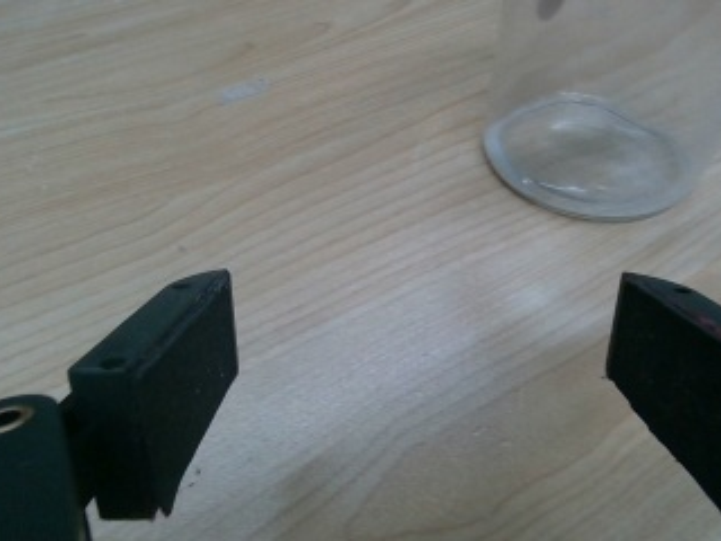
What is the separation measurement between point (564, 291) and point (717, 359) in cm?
8.2

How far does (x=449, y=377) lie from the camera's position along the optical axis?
5.24 inches

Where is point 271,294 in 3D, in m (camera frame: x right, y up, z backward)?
(-0.028, -0.007, -0.154)

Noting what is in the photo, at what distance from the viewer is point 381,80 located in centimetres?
22.3

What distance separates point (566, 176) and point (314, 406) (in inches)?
4.72

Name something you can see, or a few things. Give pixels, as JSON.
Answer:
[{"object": "glass", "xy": [620, 102]}]

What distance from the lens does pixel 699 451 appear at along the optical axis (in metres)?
0.07

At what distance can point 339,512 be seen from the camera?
0.11 meters

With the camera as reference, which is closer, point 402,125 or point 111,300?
point 111,300

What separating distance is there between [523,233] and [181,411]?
12.5 cm

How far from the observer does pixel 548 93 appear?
6.72 inches

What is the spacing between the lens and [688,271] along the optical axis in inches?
5.88

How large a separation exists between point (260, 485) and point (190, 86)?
0.601ft

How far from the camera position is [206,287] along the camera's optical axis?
8.9 centimetres

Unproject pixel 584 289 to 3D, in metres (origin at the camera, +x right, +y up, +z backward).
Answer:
(0.069, -0.006, -0.148)

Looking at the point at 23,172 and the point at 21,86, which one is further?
the point at 21,86

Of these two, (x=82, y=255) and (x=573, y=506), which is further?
(x=82, y=255)

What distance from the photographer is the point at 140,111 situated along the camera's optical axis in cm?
21.8
